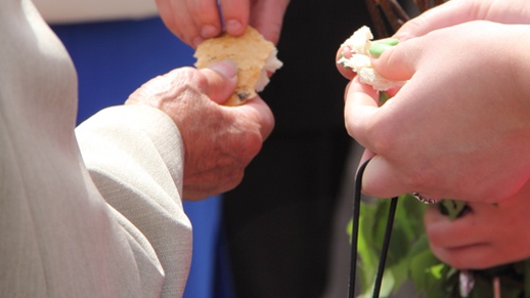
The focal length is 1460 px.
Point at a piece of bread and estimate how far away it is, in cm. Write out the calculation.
Location: (245, 58)
Opposite edges: (201, 43), (269, 74)
Size in pixels = sqrt((269 - 201)^2 + (74 - 43)^2) = 75 px
True size ≈ 4.8 cm
Distance = focal length * true size / size in pixels = 1460 * 4.8 / 75 = 93.4 cm
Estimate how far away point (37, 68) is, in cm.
61.6
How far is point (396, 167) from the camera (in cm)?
73.1
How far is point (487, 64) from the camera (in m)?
0.688
